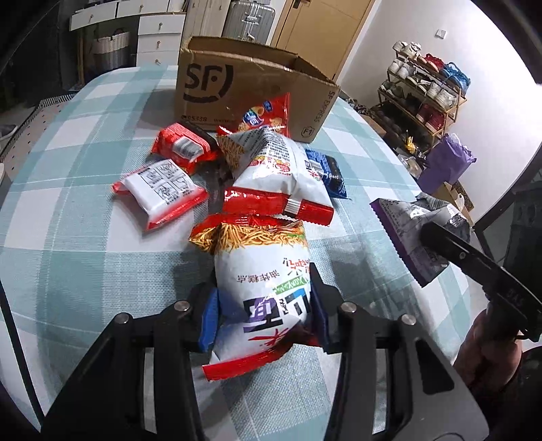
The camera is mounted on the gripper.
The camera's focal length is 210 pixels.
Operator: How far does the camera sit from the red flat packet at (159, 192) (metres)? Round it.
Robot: That's 0.17 metres.
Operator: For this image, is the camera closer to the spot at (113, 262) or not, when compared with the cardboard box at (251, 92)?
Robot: yes
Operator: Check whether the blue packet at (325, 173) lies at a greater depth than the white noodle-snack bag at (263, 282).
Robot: yes
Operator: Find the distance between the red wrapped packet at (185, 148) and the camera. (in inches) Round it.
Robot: Estimated at 8 inches.
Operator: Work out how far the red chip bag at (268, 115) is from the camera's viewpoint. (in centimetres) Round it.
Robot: 24 centimetres or so.
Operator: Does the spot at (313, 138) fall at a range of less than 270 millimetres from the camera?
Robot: no
